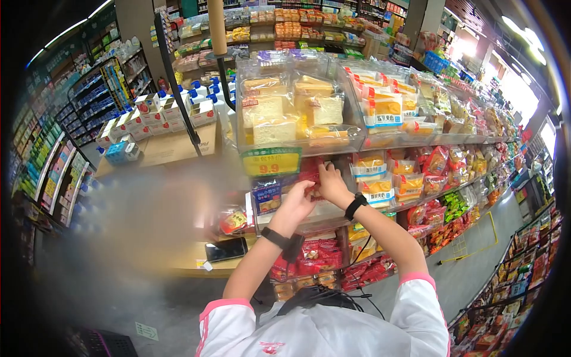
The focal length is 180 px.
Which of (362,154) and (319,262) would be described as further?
(319,262)

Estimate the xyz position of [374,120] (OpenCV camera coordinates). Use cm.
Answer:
(21.8, -12.3, 41.8)

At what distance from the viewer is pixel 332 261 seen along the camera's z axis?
590 mm

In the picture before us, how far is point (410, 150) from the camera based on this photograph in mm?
616

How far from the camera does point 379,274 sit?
2.270 ft

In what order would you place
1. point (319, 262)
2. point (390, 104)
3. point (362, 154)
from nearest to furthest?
point (390, 104), point (362, 154), point (319, 262)

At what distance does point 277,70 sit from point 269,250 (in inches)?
19.78

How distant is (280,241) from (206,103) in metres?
0.564

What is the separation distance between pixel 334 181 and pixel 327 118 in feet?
0.537

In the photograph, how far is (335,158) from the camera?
2.088ft

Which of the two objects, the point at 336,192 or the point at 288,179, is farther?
the point at 288,179

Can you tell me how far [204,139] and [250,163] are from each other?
0.967ft

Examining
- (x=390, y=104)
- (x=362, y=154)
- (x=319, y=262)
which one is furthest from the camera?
(x=319, y=262)

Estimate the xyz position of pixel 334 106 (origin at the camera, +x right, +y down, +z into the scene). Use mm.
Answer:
(124, -169, 462)

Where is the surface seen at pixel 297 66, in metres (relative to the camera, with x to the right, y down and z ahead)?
(0.029, -0.322, 0.512)

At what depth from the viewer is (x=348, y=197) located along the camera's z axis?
1.339ft

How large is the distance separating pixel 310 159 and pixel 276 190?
13.5cm

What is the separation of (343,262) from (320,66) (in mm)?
722

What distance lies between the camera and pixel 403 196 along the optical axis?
53.4 cm

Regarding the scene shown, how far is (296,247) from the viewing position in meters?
0.386

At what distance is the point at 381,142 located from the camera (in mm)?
437

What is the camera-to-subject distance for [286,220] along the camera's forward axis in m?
0.385
